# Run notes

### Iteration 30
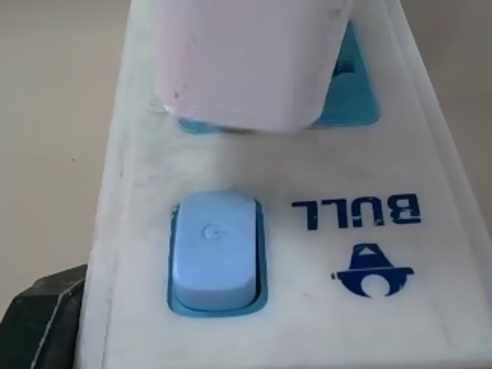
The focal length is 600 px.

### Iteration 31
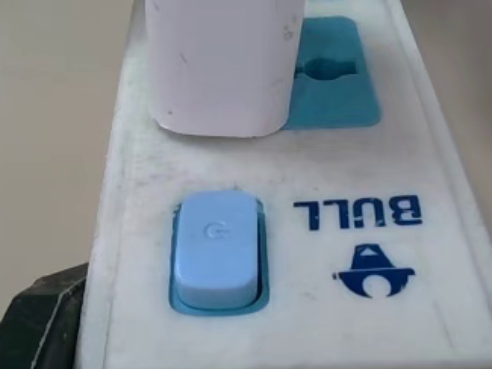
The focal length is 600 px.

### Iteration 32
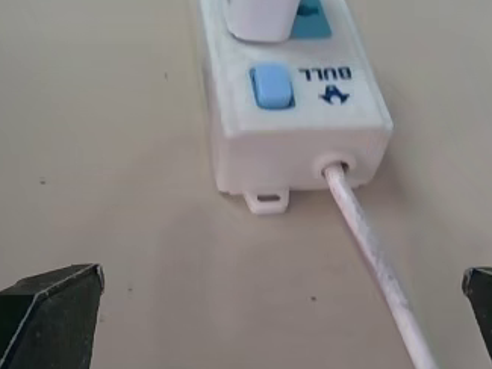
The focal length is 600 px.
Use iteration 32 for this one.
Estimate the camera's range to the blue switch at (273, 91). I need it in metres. ~0.191 m
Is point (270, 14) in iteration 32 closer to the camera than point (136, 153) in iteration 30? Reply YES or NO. NO
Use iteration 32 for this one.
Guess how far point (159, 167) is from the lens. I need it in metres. ~0.226 m
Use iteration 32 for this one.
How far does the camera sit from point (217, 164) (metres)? ~0.203 m
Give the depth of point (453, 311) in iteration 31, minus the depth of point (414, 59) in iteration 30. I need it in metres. -0.038 m
